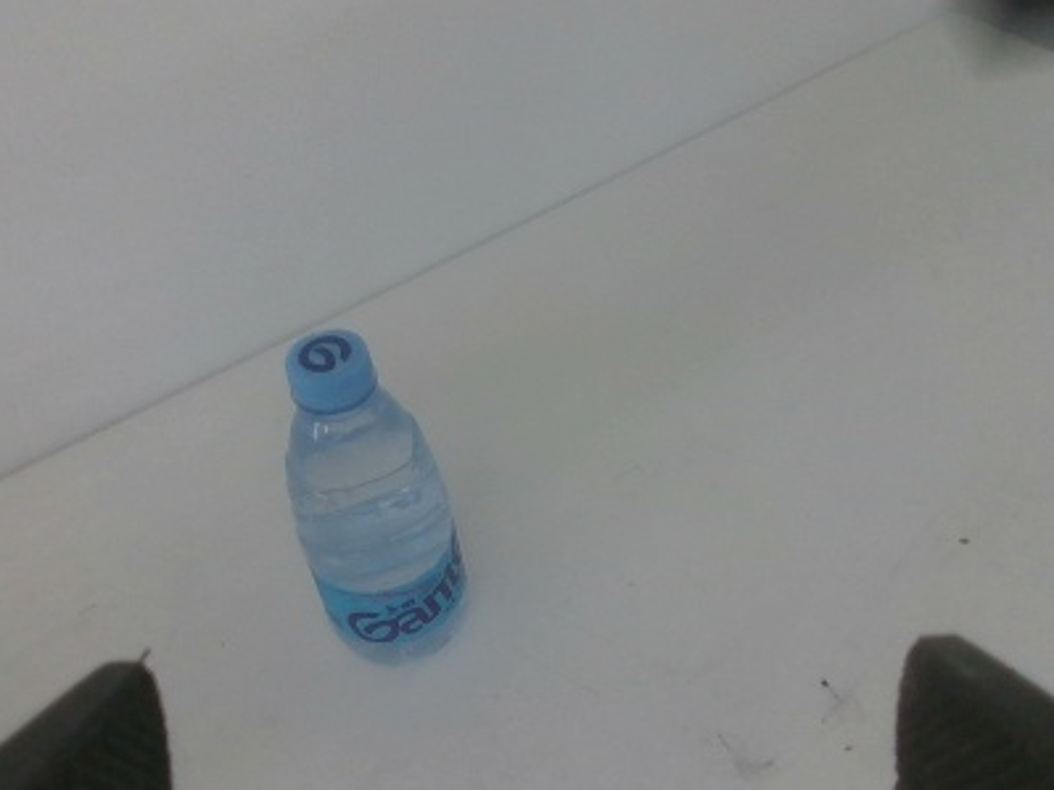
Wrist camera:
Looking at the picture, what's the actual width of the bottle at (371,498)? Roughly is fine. I'd estimate 6 centimetres.
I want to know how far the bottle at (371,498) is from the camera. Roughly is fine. Maybe 46 centimetres.
